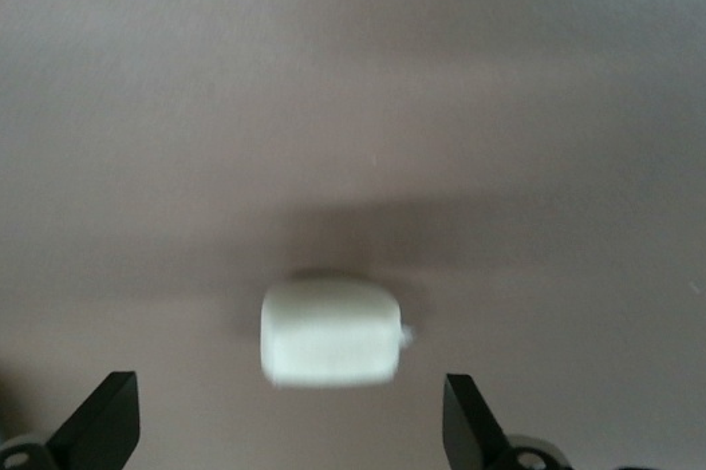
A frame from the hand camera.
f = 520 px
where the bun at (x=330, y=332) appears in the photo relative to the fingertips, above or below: above
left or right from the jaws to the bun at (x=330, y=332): right
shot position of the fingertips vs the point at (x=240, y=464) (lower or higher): higher
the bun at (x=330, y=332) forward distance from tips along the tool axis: 5.8 centimeters
